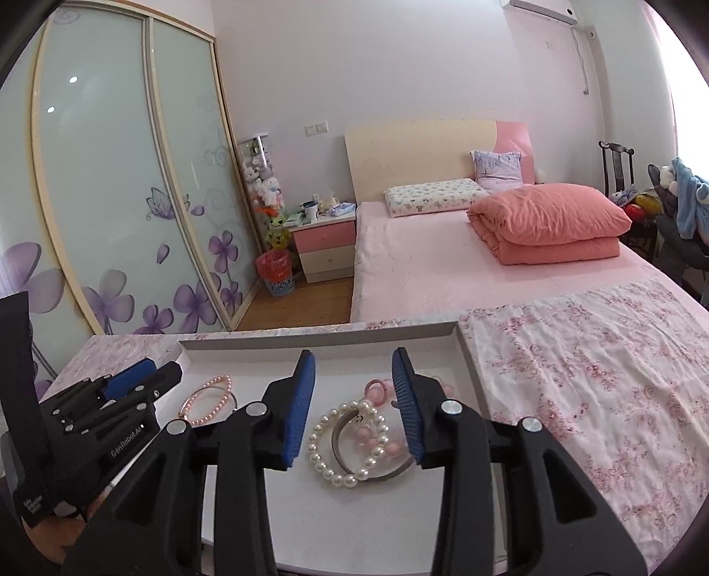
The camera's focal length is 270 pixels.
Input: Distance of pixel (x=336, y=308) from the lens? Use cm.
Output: 169.2 centimeters
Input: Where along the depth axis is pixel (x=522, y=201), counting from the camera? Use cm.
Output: 90.2 centimeters
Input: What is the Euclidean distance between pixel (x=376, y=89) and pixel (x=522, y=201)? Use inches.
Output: 56.1 inches
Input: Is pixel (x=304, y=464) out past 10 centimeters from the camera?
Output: yes
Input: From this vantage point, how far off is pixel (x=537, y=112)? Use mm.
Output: 1558 millimeters
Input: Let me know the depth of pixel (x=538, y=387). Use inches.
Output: 7.3 inches
